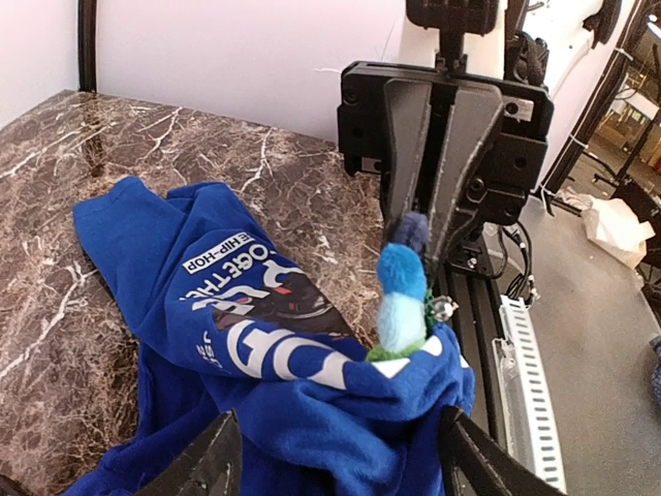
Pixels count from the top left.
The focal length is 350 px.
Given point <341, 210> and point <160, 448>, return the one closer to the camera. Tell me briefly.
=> Between point <341, 210> and point <160, 448>, the one more in the foreground is point <160, 448>.
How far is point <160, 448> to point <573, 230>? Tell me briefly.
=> The estimated distance from point <573, 230> to point <160, 448> is 75.2 cm.
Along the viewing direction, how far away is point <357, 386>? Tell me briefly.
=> In this image, the depth of point <357, 386> is roughly 8.5 cm.
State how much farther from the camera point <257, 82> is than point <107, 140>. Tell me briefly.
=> Behind point <107, 140>, at a greater camera distance, sits point <257, 82>, by 13.6 cm.
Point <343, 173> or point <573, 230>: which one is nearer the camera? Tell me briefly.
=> Of point <343, 173> and point <573, 230>, nearest the camera position is point <343, 173>.
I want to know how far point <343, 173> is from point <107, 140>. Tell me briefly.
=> The real-world distance between point <343, 173> and point <107, 140> is approximately 36.3 cm.
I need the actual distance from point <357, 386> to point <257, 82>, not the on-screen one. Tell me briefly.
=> The distance of point <357, 386> from point <257, 82> is about 61.1 cm.
